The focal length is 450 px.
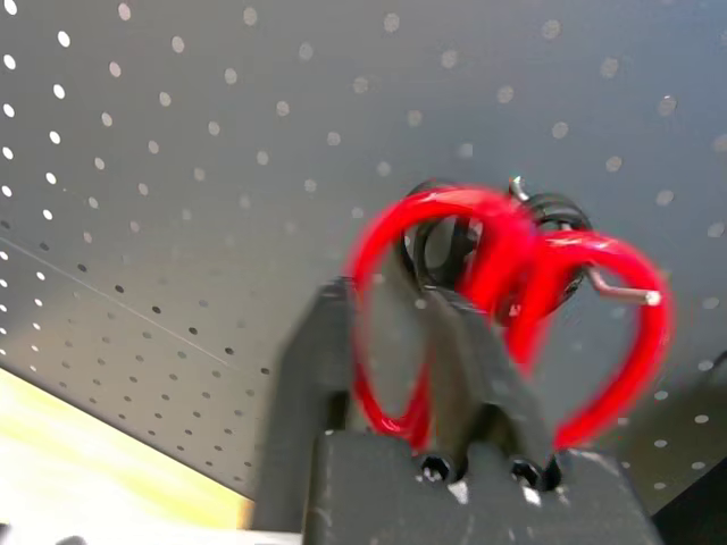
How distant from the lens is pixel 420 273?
170 millimetres

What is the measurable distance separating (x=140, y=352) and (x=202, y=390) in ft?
0.153

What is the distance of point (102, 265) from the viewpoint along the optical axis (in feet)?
0.839

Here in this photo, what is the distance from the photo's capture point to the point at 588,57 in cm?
14.9

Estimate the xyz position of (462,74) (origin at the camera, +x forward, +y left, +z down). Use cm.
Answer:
(16.0, -3.6, -7.2)

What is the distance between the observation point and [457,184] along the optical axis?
18.2 centimetres

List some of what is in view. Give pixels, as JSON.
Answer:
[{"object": "metal hook", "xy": [620, 291]}]

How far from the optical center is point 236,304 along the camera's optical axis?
9.71 inches

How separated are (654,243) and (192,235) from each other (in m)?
0.209

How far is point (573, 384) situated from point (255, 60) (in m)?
0.205

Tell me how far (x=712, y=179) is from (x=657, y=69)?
0.046 meters

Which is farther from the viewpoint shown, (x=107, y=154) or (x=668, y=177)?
(x=107, y=154)

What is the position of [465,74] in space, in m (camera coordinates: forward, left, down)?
(0.160, -0.037, -0.072)

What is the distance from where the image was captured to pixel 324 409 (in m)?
0.076

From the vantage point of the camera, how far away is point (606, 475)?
2.51 inches

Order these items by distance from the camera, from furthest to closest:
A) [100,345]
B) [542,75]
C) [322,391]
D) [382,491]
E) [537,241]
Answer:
[100,345] > [542,75] > [537,241] > [322,391] > [382,491]

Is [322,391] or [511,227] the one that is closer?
[322,391]

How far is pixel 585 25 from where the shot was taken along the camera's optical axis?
0.144m
